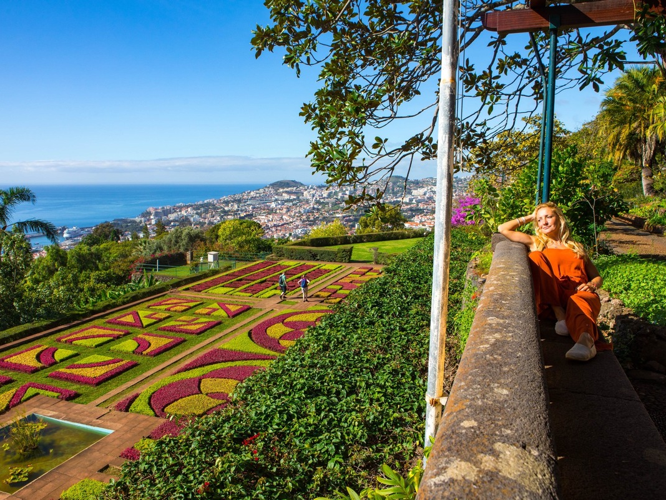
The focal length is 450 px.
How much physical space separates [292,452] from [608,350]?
2.81 m

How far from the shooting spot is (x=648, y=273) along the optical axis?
7214 mm

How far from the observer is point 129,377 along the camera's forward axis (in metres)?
12.8

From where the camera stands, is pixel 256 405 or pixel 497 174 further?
pixel 497 174

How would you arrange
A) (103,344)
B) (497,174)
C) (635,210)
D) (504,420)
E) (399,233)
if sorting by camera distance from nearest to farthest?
(504,420)
(497,174)
(103,344)
(635,210)
(399,233)

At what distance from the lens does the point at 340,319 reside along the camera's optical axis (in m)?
8.28

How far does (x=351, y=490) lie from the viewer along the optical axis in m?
2.81

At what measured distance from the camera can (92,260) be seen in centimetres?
3323

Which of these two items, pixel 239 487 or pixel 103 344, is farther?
pixel 103 344

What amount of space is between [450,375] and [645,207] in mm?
19550

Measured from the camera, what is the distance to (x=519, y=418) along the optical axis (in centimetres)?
144

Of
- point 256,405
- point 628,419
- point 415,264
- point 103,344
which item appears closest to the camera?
point 628,419

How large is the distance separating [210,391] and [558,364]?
1015 centimetres

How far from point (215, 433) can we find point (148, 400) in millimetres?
7327

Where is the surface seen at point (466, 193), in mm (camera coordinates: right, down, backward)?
(6839, -2896, -22972)

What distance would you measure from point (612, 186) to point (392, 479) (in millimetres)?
8529

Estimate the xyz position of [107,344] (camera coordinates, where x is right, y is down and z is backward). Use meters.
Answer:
(-7.90, 3.29, -15.46)

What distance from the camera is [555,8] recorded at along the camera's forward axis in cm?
400

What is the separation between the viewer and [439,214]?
2.76m

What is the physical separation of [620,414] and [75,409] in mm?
11881

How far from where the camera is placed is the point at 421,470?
287cm

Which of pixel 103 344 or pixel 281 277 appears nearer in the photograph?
pixel 103 344

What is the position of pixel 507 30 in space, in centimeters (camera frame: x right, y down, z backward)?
(164, -207, -424)
